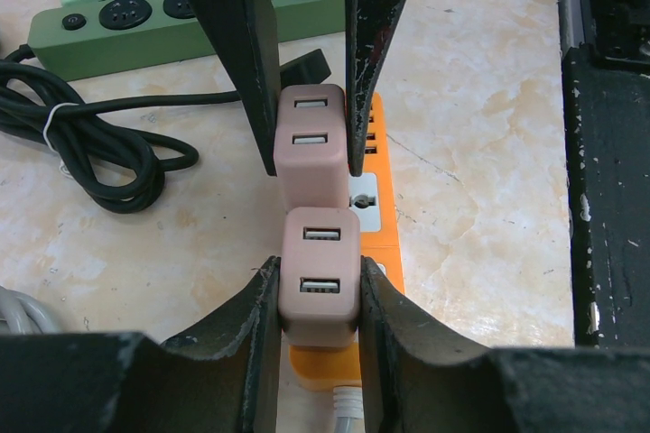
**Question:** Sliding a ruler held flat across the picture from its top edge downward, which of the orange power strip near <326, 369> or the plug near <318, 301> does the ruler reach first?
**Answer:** the plug

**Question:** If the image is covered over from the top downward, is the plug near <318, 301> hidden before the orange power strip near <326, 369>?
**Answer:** yes

